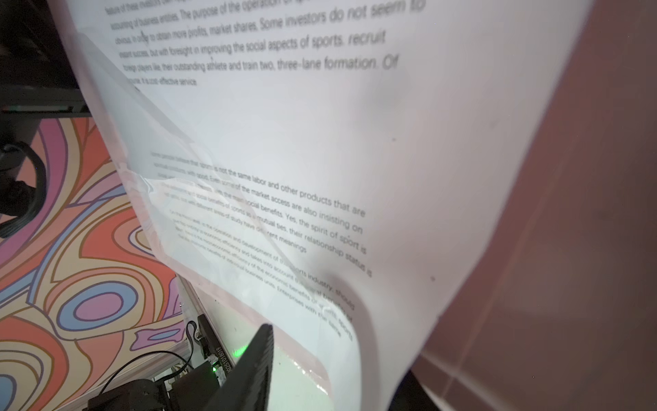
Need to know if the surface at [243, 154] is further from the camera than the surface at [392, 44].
yes
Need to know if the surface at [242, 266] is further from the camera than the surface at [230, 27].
yes
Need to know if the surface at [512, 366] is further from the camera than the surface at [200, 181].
no
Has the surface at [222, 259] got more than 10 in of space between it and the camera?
no
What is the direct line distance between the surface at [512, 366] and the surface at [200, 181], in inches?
5.5
